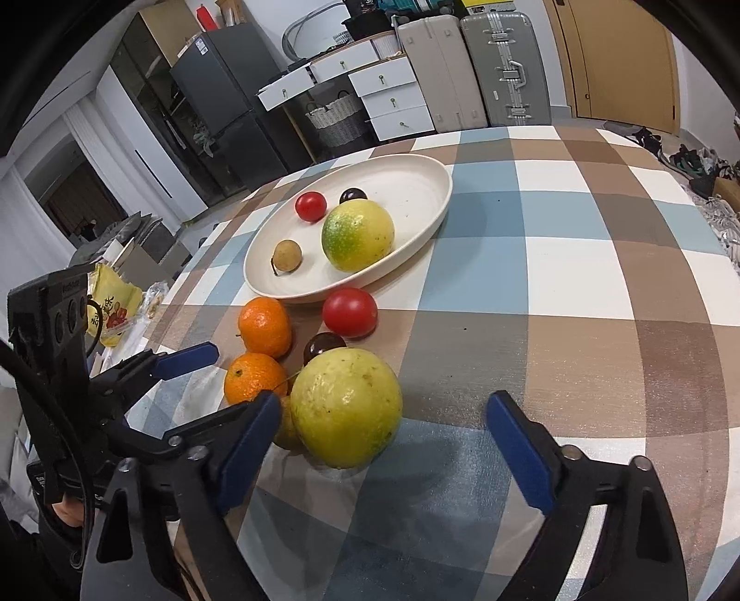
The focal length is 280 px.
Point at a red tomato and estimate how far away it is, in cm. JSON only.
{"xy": [350, 309], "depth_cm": 15.3}
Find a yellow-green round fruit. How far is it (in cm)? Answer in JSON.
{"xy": [345, 397], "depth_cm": 9.8}
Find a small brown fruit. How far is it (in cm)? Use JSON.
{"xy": [286, 259], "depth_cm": 22.4}
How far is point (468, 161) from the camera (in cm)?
26.1
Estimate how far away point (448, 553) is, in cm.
8.6
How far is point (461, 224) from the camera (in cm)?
20.1
